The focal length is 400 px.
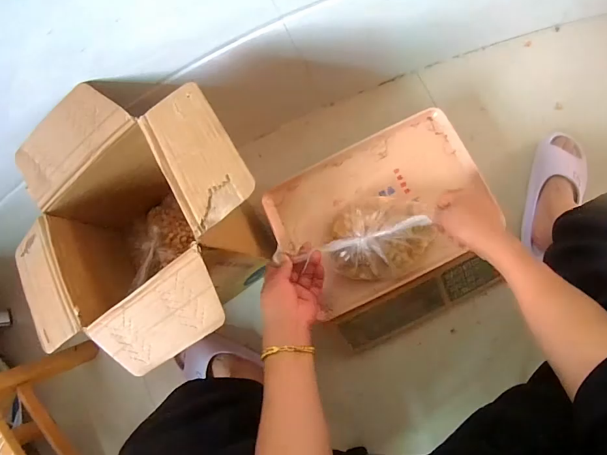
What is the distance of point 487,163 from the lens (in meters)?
0.70

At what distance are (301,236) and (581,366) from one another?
0.45 meters

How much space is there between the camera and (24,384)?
1.964ft

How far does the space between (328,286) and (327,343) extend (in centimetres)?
12.4

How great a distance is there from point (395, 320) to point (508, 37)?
2.101 feet

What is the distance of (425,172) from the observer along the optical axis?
606 millimetres

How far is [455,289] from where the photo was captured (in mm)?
641

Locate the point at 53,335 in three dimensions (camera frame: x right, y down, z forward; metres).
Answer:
(-0.364, 0.150, 0.485)

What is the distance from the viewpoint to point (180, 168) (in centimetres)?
46.6

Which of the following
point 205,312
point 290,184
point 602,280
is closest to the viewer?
point 602,280

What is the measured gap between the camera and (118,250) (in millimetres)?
644

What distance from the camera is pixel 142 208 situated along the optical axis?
66.6 cm

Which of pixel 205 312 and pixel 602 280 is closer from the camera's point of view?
pixel 602 280

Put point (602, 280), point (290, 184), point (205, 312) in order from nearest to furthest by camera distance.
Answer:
1. point (602, 280)
2. point (205, 312)
3. point (290, 184)

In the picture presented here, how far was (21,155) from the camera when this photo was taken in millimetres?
486

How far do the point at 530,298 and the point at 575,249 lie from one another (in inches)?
3.91

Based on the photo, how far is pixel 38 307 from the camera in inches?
19.82

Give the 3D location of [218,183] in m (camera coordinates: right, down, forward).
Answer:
(-0.096, -0.050, 0.450)

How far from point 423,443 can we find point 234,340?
0.41 meters

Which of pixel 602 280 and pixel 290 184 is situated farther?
pixel 290 184

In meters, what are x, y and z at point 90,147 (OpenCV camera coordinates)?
(-0.299, -0.112, 0.500)

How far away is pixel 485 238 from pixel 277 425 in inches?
11.83

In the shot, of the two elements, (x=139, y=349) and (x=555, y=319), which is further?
(x=139, y=349)
